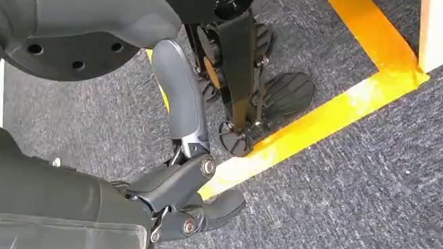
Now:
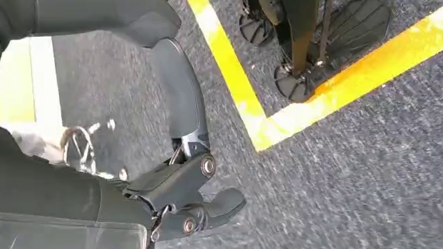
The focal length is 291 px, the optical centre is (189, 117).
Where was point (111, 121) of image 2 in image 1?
[57, 159]
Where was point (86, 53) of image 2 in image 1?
[40, 88]
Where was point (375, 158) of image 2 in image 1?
[302, 212]
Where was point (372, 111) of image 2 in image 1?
[300, 169]
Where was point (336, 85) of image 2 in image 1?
[270, 144]
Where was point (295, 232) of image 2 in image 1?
out of view
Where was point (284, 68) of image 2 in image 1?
[227, 125]
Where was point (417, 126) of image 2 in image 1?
[334, 185]
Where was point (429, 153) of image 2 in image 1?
[344, 210]
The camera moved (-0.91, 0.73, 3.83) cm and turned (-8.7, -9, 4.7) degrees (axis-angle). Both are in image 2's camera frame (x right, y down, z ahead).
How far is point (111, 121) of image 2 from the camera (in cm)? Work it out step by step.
Match in image 1: (57, 159)
Lens distortion: small
Corrected for the turn = (57, 159) rotated by (8.7, 9, -4.7) degrees = (112, 122)
Shift in x = 112 - 111 = 1 px, too small to triangulate
Estimated depth ~ 116.8 cm
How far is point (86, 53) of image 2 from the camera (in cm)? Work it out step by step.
Match in image 1: (40, 88)
Lens distortion: small
Corrected for the turn = (40, 88) rotated by (8.7, 9, -4.7) degrees = (88, 56)
Shift in y = 56 - 53 = 3 px, too small to triangulate
Estimated depth ~ 133.7 cm
